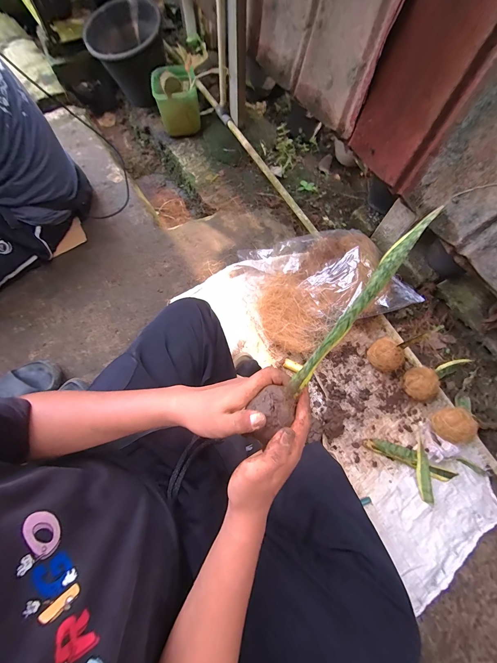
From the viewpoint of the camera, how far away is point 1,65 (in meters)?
0.563

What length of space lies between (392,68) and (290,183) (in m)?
0.487

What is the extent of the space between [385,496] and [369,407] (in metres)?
0.209

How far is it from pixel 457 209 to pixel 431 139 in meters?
0.148

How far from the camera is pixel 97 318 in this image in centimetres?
79.1

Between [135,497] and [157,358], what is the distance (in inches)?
8.80

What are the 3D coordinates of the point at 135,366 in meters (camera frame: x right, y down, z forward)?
(-0.206, 0.063, 0.487)

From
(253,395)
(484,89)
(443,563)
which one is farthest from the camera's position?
(443,563)

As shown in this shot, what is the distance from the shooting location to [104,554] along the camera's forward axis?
0.264 meters

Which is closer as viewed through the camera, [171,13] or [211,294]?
[211,294]

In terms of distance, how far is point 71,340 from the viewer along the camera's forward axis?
29.96 inches

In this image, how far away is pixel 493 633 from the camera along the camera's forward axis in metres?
0.558

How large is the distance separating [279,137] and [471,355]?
0.993m

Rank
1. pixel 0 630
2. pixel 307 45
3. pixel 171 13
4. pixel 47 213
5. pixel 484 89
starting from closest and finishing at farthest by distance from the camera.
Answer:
pixel 0 630 < pixel 484 89 < pixel 307 45 < pixel 47 213 < pixel 171 13

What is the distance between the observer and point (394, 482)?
0.663m

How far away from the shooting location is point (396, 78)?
21.25 inches

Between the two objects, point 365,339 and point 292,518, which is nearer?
point 292,518

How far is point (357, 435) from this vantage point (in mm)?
691

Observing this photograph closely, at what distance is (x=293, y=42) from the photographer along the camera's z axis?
69.4 cm

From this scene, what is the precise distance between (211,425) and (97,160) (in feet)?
3.954

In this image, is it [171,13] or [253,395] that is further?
[171,13]

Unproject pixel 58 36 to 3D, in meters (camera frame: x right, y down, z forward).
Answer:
(-0.746, -1.157, 1.044)

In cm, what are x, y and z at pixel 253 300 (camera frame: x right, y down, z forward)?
(1.5, -9.4, 80.2)
